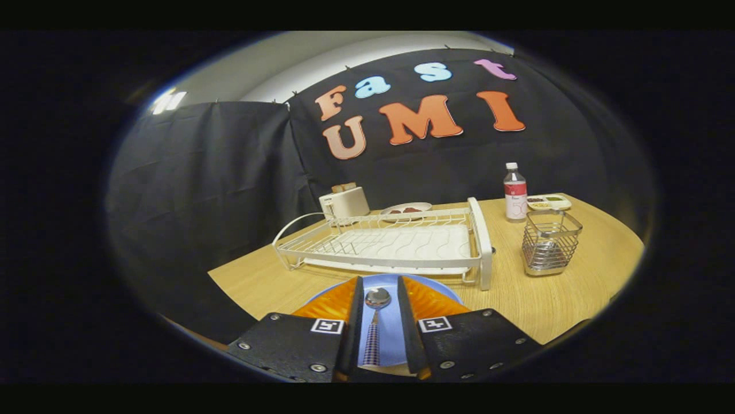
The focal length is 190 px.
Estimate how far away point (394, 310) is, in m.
0.210
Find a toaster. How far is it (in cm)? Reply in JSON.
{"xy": [344, 202], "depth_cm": 68.0}
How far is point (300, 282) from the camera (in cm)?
34.9
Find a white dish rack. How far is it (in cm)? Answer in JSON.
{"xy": [390, 244], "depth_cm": 44.7}
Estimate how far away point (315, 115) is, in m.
1.058
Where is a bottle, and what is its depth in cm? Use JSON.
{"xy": [514, 200], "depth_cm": 37.2}
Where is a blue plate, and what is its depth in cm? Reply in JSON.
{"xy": [391, 334], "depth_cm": 17.0}
